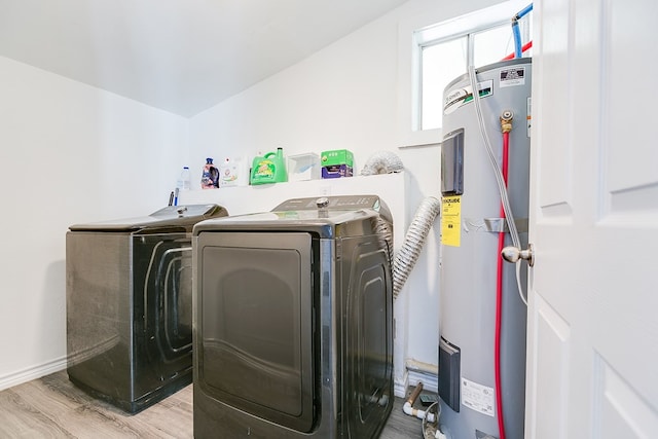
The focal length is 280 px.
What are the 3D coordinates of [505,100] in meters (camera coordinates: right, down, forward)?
(0.66, -0.45, 1.07)

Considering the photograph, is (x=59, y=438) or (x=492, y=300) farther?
(x=59, y=438)

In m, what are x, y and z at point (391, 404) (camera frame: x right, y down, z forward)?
(0.33, 0.99, 1.51)

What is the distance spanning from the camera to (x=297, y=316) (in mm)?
1011

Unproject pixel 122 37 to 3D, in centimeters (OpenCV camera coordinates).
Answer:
(-134, -118, 184)

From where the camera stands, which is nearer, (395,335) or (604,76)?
(604,76)

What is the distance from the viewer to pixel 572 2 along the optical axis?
0.59 metres

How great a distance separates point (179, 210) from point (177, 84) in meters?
1.11

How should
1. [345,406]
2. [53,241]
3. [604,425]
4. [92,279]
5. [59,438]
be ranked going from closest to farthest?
[604,425], [345,406], [59,438], [92,279], [53,241]

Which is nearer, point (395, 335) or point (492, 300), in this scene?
point (492, 300)

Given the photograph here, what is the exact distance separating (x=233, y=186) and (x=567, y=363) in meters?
2.36

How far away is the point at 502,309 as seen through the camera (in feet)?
3.50

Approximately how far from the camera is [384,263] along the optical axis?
143cm

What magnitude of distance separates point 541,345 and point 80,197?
2.82 meters

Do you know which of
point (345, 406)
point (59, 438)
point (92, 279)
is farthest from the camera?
point (92, 279)

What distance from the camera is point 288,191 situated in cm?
212

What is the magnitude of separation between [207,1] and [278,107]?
859 mm

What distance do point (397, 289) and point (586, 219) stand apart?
1203 mm

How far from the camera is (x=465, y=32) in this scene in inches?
72.5

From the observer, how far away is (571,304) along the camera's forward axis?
561mm

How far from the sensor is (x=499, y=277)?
42.1 inches

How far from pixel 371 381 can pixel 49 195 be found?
241cm

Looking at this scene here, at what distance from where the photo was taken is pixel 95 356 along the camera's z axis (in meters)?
1.64
